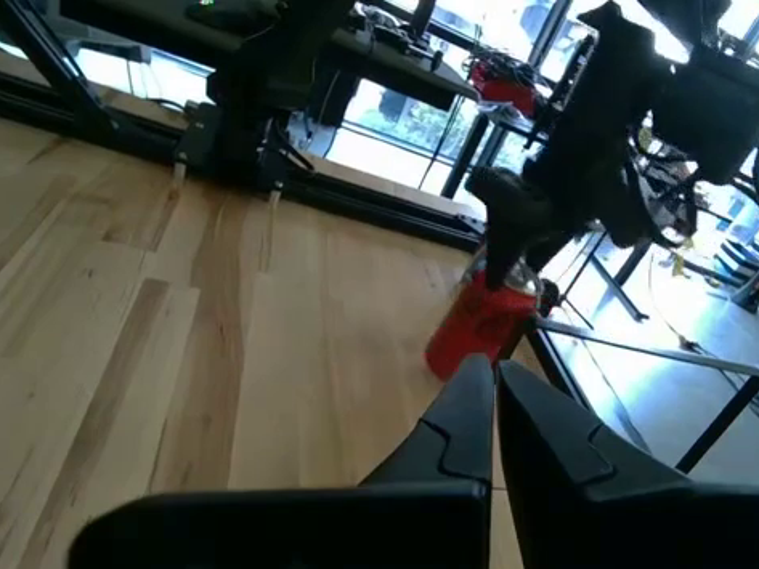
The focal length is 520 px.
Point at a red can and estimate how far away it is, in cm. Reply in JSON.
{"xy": [487, 318], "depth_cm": 44.5}
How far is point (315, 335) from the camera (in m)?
0.473
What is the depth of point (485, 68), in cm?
267.2
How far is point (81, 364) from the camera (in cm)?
34.5
